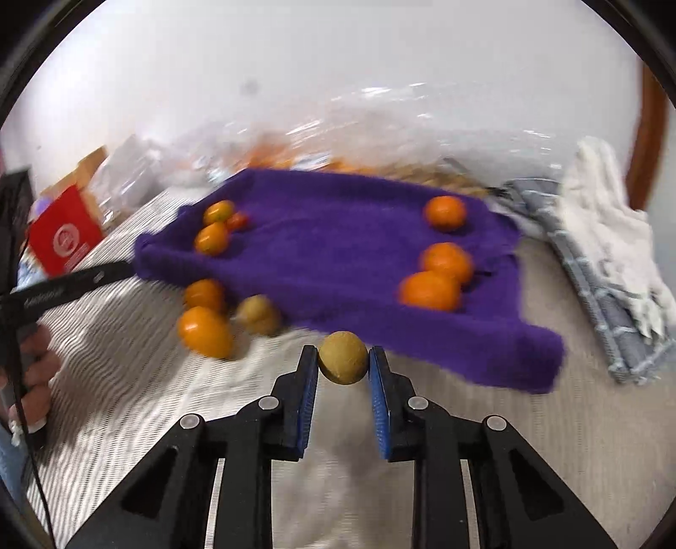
The range from the camera to the small yellow-green fruit seen at column 343, row 357 is 4.4 inches.
When the surface at column 484, row 273 and the towel seen at column 338, row 253 are compared by distance to the camera, the closer is the surface at column 484, row 273.
Relative to the camera, the surface at column 312, row 368 sits at a depth of 4.0 inches.
The camera depth at the surface at column 518, row 300 is 6.1 inches.
The surface at column 398, row 277 appears at a camera distance of 8.6 inches.
Straight-line distance, the surface at column 484, row 273 to the towel seen at column 338, row 253: 5.2 inches.
Measured from the camera, the farther of the surface at column 376, row 282 and the surface at column 428, row 273 is the surface at column 376, row 282.
